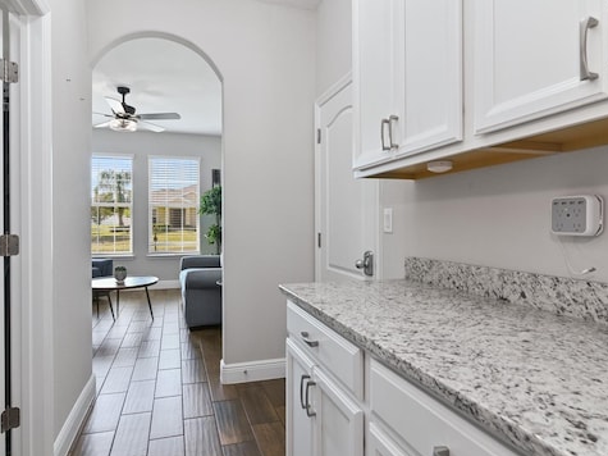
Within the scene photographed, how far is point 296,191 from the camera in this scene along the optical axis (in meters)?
2.90

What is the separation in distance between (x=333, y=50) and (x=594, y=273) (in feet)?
7.12

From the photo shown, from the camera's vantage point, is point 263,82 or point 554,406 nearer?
point 554,406

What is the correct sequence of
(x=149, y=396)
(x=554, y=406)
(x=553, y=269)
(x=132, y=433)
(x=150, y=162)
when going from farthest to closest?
1. (x=150, y=162)
2. (x=149, y=396)
3. (x=132, y=433)
4. (x=553, y=269)
5. (x=554, y=406)

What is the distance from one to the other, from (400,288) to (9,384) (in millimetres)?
1699

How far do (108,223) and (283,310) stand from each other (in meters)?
5.19

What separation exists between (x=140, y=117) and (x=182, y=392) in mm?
3506

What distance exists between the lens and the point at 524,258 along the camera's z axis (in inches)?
49.8

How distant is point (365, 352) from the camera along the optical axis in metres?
0.97

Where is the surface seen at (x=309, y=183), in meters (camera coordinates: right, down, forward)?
(0.03, -0.34, 2.93)

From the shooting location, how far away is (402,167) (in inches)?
56.2

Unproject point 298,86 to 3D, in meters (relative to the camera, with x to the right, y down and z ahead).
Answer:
(-0.05, -1.08, 2.90)

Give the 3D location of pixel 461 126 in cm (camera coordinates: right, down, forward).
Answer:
(46, -30, 112)

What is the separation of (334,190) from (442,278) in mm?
1197

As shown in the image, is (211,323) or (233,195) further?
(211,323)

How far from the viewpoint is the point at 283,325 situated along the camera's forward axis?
286 cm

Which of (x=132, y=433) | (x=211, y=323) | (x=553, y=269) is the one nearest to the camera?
(x=553, y=269)

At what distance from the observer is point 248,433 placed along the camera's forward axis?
6.85 feet

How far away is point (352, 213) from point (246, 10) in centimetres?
171

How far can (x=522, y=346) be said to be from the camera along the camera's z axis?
84 centimetres

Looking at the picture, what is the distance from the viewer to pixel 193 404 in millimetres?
2414

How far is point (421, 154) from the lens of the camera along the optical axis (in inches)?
50.7
